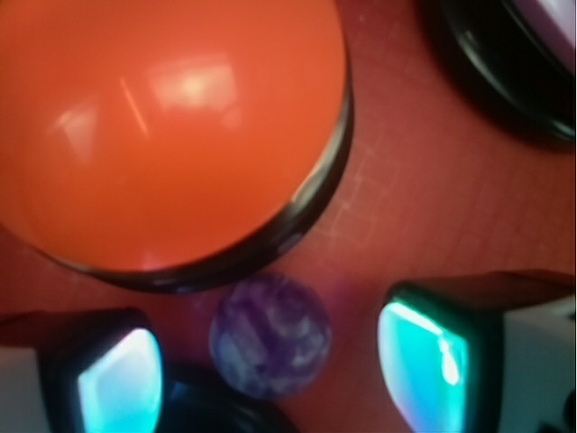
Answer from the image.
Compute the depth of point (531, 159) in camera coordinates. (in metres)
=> Depth: 0.086 metres.
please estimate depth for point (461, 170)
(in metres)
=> Around 0.085 metres.
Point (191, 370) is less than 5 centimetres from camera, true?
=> No.
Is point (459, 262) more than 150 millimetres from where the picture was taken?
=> No.
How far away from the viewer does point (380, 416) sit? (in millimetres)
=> It's about 82 millimetres away.
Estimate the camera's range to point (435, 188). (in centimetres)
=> Close to 8.4 centimetres.
